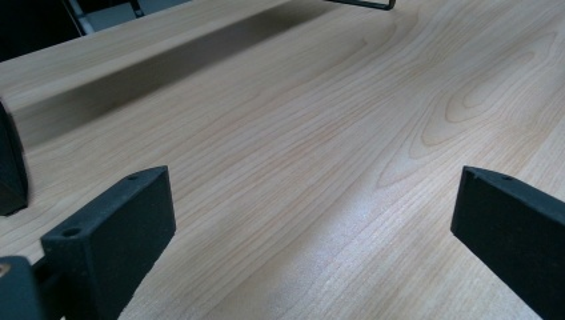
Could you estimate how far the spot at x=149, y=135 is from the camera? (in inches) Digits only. 4.9
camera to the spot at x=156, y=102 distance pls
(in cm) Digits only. 14.6
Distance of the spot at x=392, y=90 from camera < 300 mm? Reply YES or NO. YES
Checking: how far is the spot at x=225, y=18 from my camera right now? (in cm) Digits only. 23.1
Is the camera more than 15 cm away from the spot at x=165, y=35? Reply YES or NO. YES
